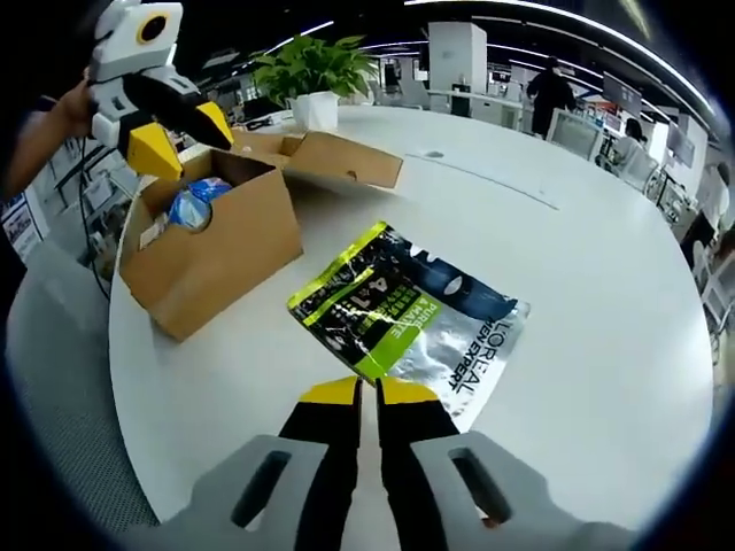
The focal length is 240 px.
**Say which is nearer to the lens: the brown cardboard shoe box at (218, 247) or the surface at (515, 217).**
the brown cardboard shoe box at (218, 247)

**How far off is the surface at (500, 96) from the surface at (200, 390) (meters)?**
~5.879 m

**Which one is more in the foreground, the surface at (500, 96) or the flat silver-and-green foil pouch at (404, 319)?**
the flat silver-and-green foil pouch at (404, 319)

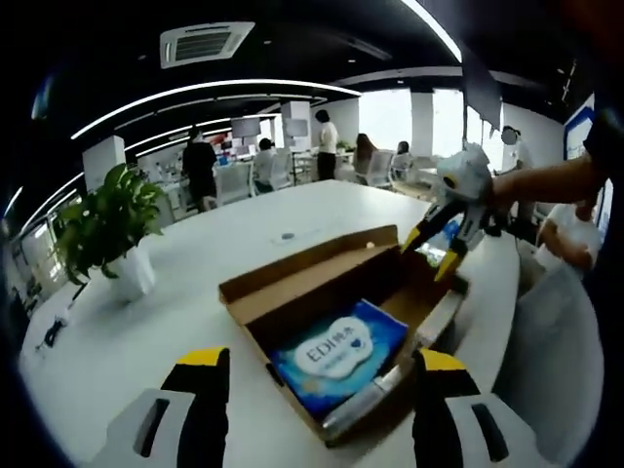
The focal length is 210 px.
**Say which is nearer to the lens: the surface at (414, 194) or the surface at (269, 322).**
the surface at (269, 322)

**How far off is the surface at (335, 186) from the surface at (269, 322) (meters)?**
~1.056 m

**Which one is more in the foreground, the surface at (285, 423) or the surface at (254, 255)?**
the surface at (285, 423)

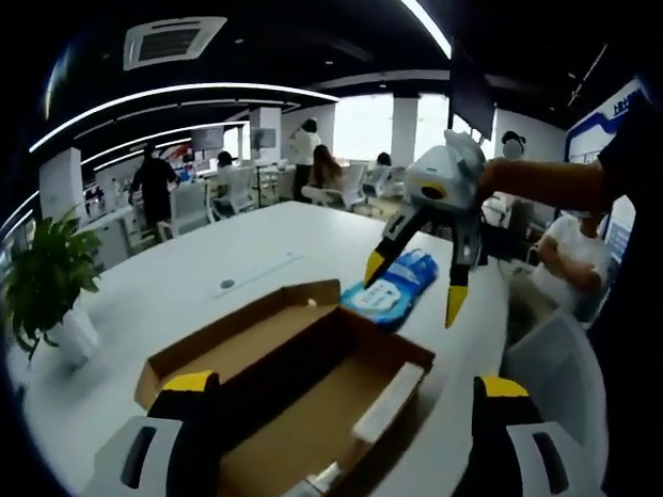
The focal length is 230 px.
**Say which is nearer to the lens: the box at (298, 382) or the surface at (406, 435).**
the surface at (406, 435)

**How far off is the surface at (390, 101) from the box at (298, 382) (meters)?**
~5.182 m

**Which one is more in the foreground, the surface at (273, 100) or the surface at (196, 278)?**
the surface at (196, 278)

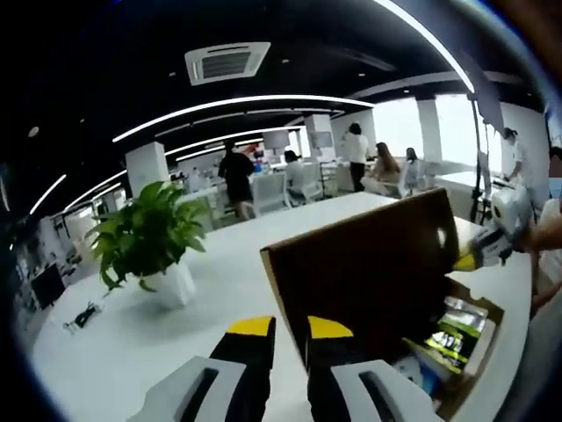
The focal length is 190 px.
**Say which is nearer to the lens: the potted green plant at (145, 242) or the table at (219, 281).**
the potted green plant

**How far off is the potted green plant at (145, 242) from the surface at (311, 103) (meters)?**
~5.553 m

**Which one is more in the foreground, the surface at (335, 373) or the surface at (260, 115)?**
the surface at (335, 373)

